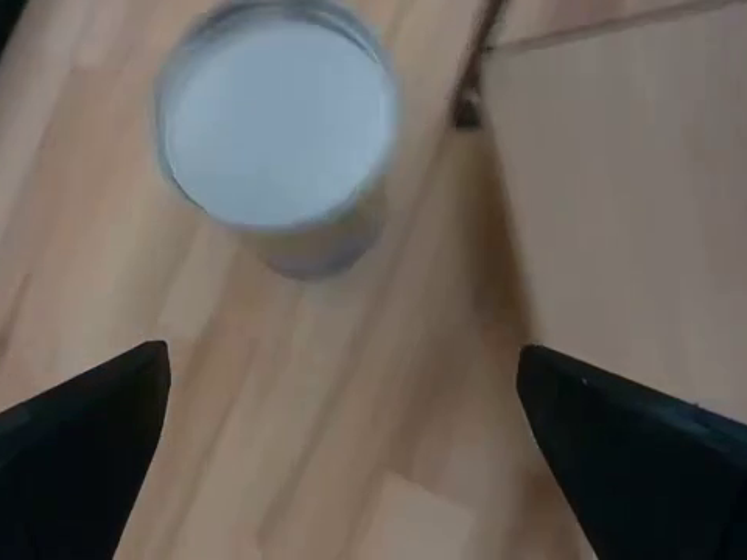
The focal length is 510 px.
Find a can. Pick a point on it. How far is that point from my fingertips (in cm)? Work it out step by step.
Where the fingertips would meet: at (356, 372), depth: about 11.0 cm
Can: at (277, 98), depth: about 13.2 cm
Ahead = object depth - fingertip depth = 13.2 - 11.0 = 2.2 cm
Right of the fingertips: about -1.9 cm
Down from the fingertips: about -6.8 cm
Straight-line distance = sqrt(ahead^2 + right^2 + down^2) = sqrt(2.2^2 + (-1.9)^2 + (-6.8)^2) = 7.4 cm
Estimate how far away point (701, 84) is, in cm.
16.9
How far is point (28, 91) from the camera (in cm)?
25.2
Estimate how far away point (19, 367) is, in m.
0.235
